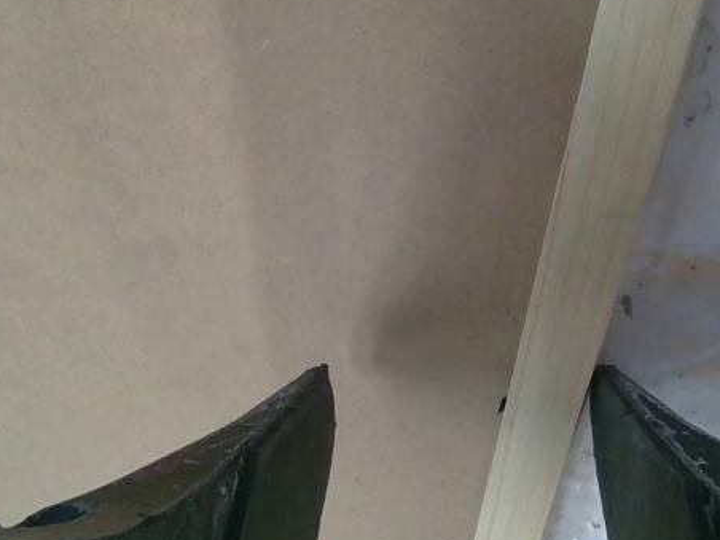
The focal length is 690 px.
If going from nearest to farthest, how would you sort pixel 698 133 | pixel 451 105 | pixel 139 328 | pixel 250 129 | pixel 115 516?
pixel 115 516
pixel 698 133
pixel 451 105
pixel 250 129
pixel 139 328

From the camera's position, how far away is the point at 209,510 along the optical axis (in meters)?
0.082

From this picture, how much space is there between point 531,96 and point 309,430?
2.93 inches

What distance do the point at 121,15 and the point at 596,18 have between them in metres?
0.107

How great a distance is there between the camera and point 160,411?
21.5 centimetres

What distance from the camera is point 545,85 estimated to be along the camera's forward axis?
12.5 cm

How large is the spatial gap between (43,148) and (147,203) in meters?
0.034

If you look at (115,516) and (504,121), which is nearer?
(115,516)

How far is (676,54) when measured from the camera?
0.111m

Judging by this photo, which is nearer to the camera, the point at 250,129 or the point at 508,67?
the point at 508,67

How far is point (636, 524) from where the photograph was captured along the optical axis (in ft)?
0.334

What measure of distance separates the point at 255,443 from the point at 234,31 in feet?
0.302

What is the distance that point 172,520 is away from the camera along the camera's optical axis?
0.075m

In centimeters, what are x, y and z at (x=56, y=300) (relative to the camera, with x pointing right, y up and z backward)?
(-8.7, -0.9, -21.8)

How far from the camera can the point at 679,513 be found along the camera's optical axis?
0.265ft

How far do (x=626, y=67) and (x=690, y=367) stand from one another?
0.061 meters

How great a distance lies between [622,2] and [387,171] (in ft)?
0.190

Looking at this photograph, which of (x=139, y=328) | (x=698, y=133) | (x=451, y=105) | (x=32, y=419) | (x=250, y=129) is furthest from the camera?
(x=32, y=419)

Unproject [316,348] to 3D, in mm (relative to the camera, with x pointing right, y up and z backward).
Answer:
(-10, -20, -176)

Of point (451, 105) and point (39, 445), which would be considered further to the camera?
point (39, 445)

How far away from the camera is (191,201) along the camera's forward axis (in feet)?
0.582

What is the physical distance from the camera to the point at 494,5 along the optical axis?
4.91 inches

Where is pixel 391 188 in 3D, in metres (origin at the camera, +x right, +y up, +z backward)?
(0.007, 0.017, -0.150)
